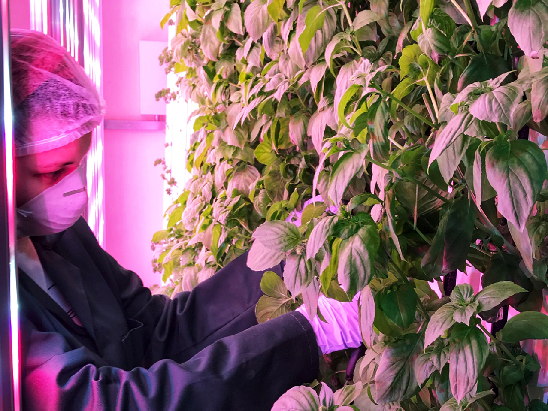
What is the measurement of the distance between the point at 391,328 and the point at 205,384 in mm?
391

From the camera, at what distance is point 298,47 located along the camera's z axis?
0.89m

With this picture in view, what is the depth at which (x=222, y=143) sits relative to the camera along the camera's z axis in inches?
55.9

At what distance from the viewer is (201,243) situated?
170 cm

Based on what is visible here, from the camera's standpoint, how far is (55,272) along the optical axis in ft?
3.55

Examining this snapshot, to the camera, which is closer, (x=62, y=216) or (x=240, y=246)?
(x=62, y=216)

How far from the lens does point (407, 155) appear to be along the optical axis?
2.02ft

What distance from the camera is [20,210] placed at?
0.90 metres

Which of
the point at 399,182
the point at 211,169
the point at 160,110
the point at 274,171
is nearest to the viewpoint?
the point at 399,182

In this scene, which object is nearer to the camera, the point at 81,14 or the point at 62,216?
the point at 62,216

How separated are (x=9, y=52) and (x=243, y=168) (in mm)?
811

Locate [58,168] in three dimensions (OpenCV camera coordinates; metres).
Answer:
(-0.40, -0.07, 0.91)

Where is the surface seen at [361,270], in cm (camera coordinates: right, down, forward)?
(10, 7, 55)

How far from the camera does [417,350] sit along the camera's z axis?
63 cm

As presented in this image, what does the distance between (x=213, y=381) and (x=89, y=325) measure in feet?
1.22

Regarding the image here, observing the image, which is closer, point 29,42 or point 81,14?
point 29,42

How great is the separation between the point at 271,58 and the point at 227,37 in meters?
0.25

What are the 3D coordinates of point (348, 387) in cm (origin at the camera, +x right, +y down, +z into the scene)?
(11, 27, 73)

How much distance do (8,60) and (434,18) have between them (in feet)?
1.74

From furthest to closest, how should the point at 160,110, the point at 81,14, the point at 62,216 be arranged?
the point at 160,110
the point at 81,14
the point at 62,216

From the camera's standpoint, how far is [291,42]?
36.5 inches

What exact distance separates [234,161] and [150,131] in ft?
7.14

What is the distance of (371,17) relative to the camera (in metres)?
0.73
